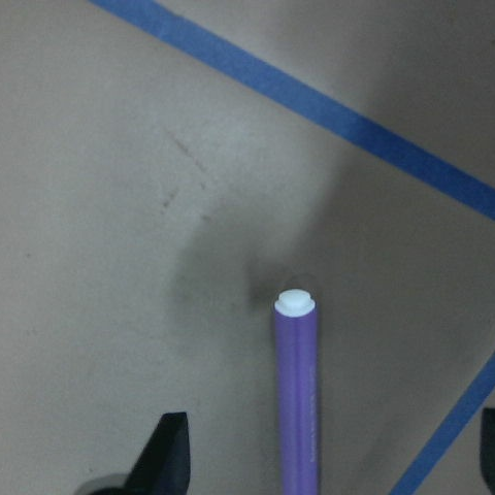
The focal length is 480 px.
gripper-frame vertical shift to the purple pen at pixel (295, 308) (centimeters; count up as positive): 3.3
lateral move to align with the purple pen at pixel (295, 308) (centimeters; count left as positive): 1.2
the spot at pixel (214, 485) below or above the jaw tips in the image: below
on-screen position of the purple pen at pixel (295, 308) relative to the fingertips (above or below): above
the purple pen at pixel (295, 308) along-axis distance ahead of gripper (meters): 0.021
